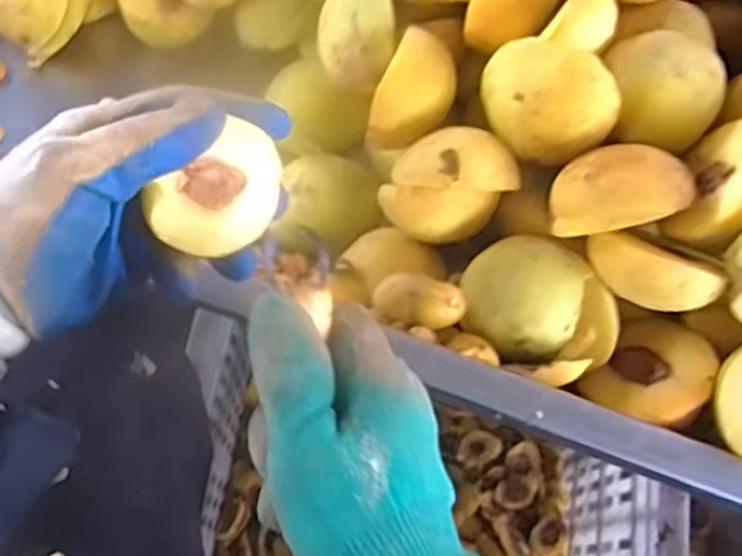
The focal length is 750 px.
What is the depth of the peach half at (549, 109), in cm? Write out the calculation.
Endpoints: (480, 100), (621, 100)
Physical size ≈ 6.9 cm
Size in pixels = 621 - 480 = 141 px
Depth = focal length × physical size / size in pixels = 750 × 6.9 / 141 = 36.7 cm
